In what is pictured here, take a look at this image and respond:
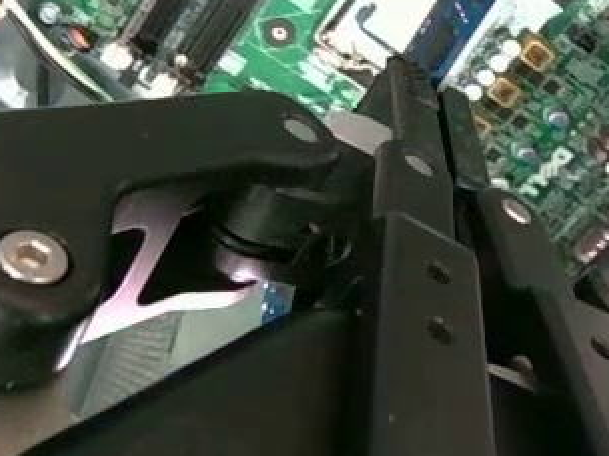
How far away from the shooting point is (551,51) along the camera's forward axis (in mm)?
287

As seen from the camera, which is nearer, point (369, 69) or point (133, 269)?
point (133, 269)

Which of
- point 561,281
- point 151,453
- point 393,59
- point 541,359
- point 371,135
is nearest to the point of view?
point 151,453

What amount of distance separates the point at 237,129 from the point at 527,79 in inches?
8.44

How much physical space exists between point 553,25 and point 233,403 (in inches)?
9.84

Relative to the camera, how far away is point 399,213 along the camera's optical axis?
10.4cm

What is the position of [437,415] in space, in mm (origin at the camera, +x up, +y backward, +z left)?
(-17, -74, -12)

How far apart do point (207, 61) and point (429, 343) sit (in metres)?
0.231

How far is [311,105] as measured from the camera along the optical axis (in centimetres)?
30.9

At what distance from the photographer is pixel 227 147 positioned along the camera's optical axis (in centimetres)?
10.7

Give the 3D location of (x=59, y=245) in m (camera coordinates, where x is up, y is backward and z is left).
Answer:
(-0.002, -0.080, 0.024)

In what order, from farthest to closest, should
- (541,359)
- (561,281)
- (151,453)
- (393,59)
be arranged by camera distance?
(393,59), (561,281), (541,359), (151,453)

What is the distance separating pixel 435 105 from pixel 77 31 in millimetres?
185

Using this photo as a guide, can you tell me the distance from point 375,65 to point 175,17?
0.075 meters

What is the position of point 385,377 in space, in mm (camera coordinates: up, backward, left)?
(-14, -76, -8)

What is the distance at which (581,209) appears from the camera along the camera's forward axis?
1.077 ft

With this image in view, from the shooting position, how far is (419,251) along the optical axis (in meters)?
0.097

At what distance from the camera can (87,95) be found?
31.1 cm

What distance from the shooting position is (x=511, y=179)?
0.322 meters

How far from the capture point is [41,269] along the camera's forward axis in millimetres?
77

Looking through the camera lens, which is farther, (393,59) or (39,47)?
(39,47)

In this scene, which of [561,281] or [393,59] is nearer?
[561,281]
